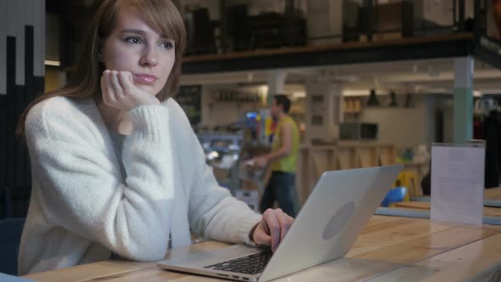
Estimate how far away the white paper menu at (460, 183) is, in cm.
205.1
